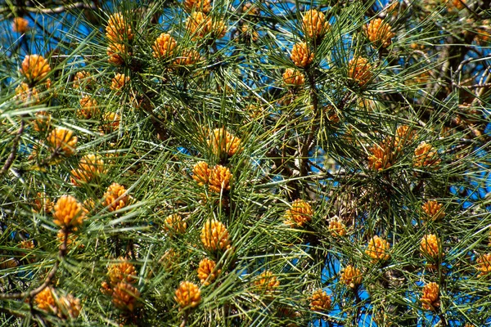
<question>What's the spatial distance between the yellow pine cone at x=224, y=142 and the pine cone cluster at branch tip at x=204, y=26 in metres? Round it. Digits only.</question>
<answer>0.3</answer>
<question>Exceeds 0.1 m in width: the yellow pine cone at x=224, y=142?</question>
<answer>Nope</answer>
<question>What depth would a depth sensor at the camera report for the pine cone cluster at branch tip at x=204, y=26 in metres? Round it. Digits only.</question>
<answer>1.8</answer>
